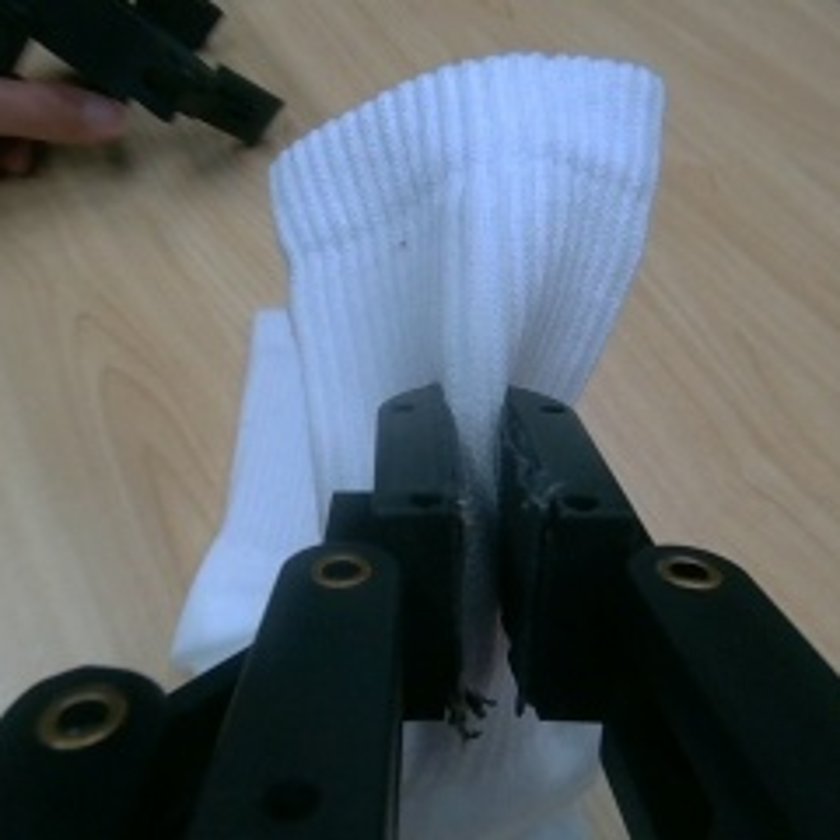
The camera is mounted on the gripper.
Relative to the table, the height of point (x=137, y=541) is 0.0 centimeters.
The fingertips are 13.5 centimeters off the table.
